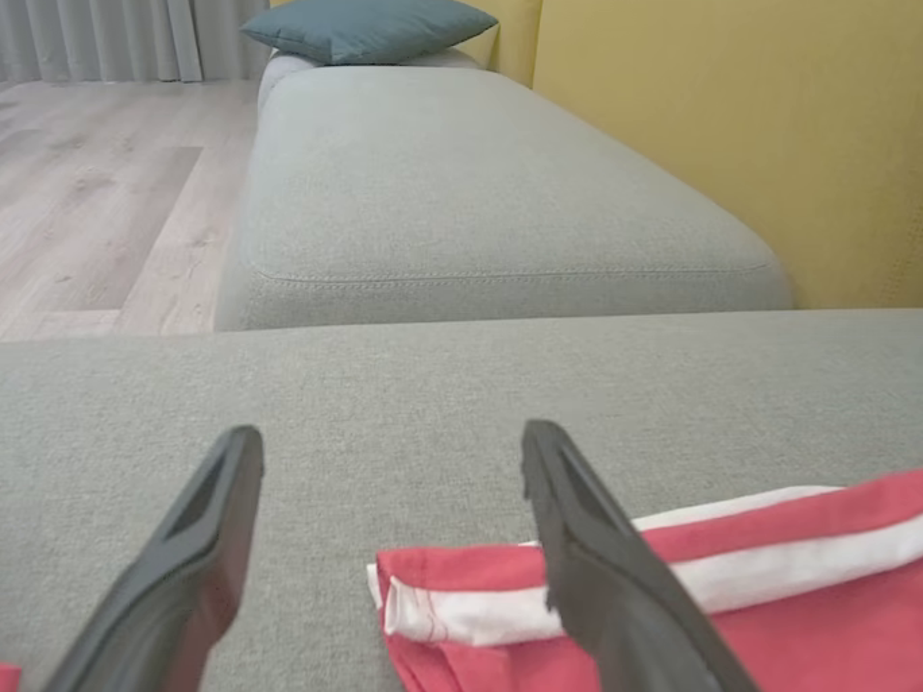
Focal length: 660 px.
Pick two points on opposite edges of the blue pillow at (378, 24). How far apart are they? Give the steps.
True span ≈ 65.5 cm
Opposite edges: (244, 24), (494, 24)
Span in the image = 494 - 244 = 250 px
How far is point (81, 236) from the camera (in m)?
1.561
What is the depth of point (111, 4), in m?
3.214
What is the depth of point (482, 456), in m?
0.303
